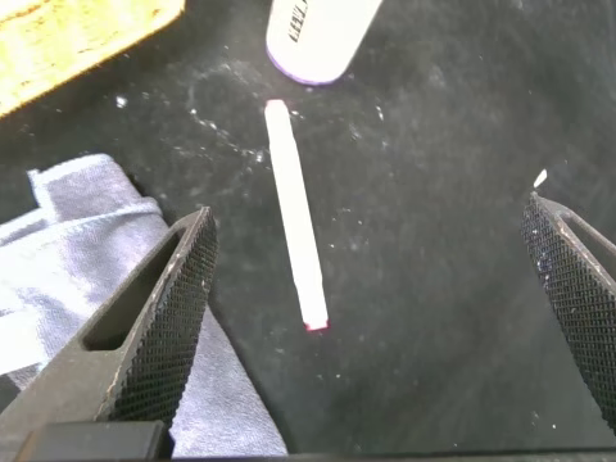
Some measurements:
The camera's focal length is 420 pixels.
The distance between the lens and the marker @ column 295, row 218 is 266 millimeters.
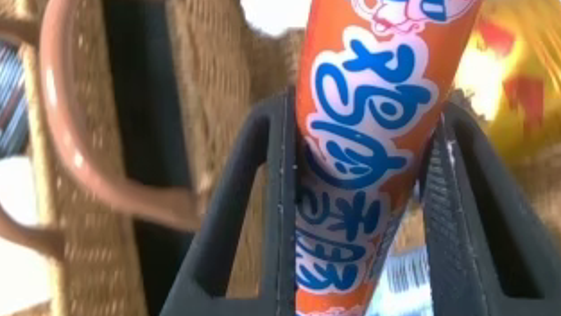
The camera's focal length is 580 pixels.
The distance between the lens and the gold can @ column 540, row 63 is 200 millimeters.
